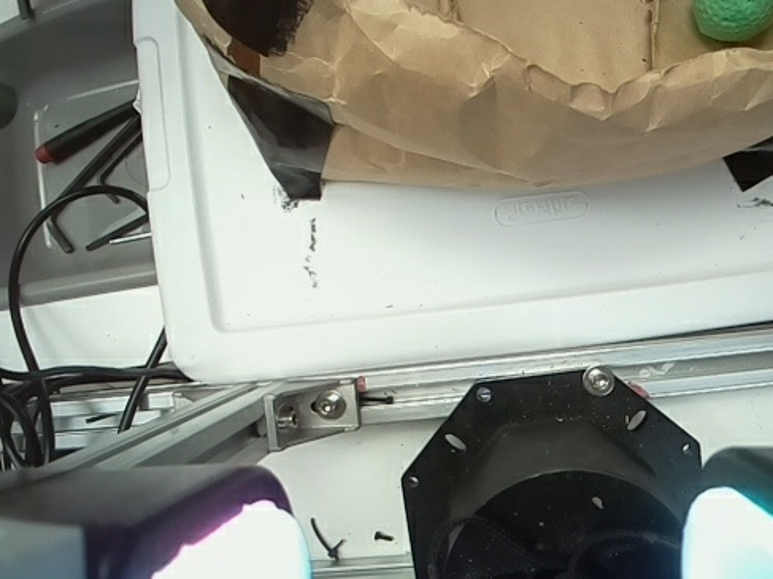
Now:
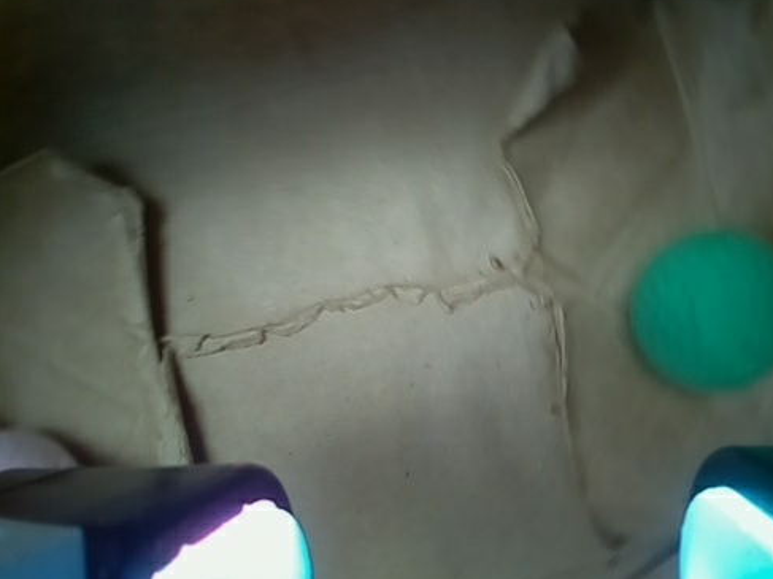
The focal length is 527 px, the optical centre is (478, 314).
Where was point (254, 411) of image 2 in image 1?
[487, 27]
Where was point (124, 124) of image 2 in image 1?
out of view
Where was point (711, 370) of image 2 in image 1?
[730, 13]
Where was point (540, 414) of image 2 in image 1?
[636, 57]
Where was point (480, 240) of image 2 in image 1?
out of view
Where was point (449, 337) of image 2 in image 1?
[595, 8]
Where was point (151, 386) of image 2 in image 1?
[438, 3]
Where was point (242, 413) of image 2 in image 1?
[480, 27]
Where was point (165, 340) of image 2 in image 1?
out of view
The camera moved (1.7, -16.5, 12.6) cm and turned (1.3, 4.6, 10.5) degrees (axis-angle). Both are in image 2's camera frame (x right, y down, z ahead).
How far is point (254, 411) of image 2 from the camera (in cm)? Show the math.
In image 1: (487, 27)
Lens distortion: small
Corrected for the turn = (487, 27) rotated by (-1.3, -4.6, -10.5) degrees = (394, 48)
Shift in y = 48 - 411 = -363 px
Pixels from centre = 48 - 314 = -266 px
Depth = (focal length * move down - pixels from centre * move ahead) / shift = (527 * (-16.5) - (-266) * 12.6) / (-363) = (-8695.5 - (-3351.6)) / (-363) = -5343.9 / (-363) = 14.7 cm
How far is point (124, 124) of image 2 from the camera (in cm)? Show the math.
In image 1: out of view, so can't triangulate
Depth ~ 13.5 cm
